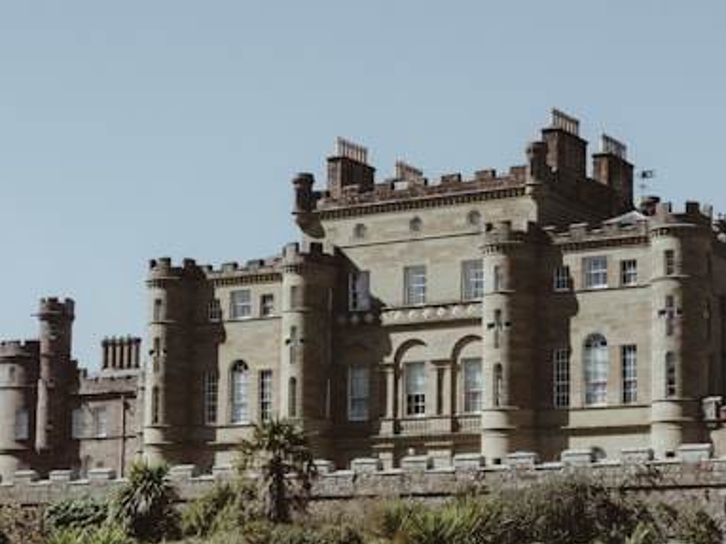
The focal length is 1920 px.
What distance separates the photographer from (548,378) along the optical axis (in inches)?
2487

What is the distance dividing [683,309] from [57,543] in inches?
1139

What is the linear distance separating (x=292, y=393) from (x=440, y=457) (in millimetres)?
15161

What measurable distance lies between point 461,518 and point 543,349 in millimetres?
30985

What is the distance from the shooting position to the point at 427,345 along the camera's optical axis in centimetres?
6593

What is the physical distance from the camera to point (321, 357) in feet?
220

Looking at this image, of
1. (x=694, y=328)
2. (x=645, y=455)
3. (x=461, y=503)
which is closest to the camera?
(x=461, y=503)

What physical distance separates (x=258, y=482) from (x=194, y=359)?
19.4 meters

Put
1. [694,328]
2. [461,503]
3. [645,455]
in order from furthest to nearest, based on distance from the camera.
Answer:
1. [694,328]
2. [645,455]
3. [461,503]

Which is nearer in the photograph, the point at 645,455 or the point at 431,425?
the point at 645,455

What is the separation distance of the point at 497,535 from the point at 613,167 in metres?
28.3

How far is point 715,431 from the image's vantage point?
2310 inches

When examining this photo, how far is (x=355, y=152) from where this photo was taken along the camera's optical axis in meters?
72.4

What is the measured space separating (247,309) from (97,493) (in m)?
14.1

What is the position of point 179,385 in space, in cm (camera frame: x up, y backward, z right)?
(-413, -6965, -667)

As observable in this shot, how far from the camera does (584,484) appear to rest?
47.7 metres

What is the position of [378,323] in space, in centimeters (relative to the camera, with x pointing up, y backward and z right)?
(-179, -6700, 53)

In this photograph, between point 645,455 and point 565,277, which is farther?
point 565,277

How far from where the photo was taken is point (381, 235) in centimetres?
6848

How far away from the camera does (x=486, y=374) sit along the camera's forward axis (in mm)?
63153

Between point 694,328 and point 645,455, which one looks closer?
point 645,455

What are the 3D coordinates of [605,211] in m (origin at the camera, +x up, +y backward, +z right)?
(2.17, -68.93, 8.71)

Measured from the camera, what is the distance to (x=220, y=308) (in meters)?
70.2
